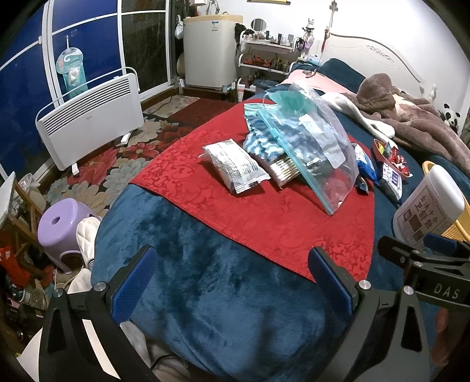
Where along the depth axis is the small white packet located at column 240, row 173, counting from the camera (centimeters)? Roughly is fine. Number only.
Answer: 22
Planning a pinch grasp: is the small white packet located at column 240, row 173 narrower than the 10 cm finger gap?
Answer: Yes
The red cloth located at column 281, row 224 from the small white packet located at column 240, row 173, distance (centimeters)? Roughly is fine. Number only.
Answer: 8
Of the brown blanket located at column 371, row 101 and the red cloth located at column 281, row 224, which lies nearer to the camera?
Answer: red cloth
